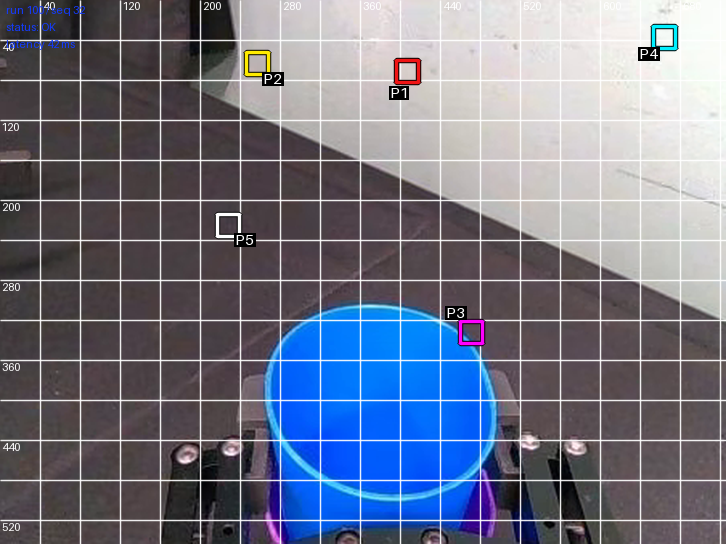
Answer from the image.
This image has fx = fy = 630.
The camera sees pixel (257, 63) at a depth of 99 centimetres.
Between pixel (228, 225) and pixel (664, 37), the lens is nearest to pixel (228, 225).
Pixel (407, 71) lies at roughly 80 centimetres from the camera.
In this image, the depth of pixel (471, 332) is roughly 36 centimetres.
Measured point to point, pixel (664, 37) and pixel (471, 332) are 40 centimetres apart.
